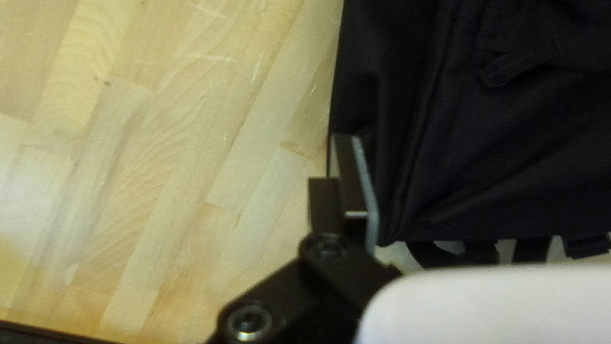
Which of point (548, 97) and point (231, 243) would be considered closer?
point (548, 97)

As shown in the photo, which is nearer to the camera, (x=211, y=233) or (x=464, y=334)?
(x=464, y=334)

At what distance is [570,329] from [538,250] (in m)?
0.294

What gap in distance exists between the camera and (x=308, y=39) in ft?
1.025

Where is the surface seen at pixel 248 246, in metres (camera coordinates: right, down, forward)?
(-0.040, 0.052, 0.360)

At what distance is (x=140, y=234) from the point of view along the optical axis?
334mm

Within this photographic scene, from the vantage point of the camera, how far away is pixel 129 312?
354 mm

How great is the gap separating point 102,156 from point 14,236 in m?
0.074

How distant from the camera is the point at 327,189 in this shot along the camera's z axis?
0.140m

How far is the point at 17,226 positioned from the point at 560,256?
0.357m

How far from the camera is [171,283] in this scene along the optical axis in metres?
0.354

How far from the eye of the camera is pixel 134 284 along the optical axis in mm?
347

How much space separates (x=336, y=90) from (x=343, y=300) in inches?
7.87

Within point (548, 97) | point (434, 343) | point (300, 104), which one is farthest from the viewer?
point (300, 104)

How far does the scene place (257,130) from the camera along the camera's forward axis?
1.074ft

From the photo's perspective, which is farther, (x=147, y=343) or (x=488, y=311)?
(x=147, y=343)

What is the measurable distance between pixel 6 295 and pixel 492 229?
305mm

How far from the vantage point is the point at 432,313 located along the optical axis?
0.273 feet

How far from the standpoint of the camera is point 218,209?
1.123ft

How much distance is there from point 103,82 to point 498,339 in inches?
10.52

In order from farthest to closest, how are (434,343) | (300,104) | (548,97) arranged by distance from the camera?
(300,104) > (548,97) > (434,343)

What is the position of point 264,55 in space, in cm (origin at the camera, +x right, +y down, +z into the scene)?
(-2.5, -7.1, 30.9)

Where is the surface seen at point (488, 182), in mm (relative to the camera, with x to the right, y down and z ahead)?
(103, 5, 291)
